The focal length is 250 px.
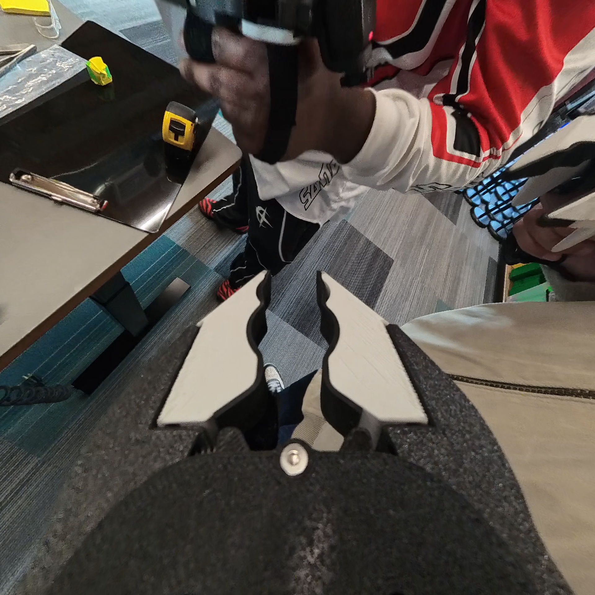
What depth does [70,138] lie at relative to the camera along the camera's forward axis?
16.91 inches

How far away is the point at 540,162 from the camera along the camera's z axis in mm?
140

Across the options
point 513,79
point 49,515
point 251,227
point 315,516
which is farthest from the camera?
point 49,515

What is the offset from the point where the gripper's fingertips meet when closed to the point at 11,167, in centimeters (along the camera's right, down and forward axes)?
(-43.7, -18.5, 22.9)

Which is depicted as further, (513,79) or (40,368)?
(40,368)

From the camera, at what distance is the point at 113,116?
473 millimetres

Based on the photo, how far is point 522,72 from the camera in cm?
29.8

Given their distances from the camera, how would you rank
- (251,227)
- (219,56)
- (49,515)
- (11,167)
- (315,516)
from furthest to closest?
(49,515)
(251,227)
(11,167)
(219,56)
(315,516)

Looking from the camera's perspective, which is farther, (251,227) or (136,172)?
(251,227)

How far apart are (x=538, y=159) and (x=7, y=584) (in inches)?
57.25

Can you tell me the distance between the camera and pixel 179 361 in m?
0.078

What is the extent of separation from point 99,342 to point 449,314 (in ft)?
3.936

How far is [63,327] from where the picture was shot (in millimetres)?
958

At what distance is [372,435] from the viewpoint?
2.53 inches

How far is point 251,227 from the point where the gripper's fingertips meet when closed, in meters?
0.631

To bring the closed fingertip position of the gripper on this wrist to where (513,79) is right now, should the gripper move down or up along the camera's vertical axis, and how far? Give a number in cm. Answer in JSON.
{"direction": "up", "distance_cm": 25.0}

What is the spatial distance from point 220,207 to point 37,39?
2.686 ft

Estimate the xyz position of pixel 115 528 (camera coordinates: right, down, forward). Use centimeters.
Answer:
(-3.1, 3.9, 4.2)

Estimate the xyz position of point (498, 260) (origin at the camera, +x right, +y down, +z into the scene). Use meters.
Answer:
(1.963, -0.359, 2.439)

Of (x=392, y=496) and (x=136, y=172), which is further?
(x=136, y=172)

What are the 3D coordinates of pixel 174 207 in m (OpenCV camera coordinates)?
(-0.230, -0.168, 0.465)

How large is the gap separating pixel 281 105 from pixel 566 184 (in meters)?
0.217

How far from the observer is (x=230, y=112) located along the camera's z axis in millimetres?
195

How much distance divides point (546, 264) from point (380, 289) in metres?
1.474

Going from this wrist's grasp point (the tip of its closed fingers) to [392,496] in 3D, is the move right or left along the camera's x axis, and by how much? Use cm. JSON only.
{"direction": "right", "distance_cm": 1.8}

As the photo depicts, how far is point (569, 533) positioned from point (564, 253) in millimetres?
212

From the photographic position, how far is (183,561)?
3.9cm
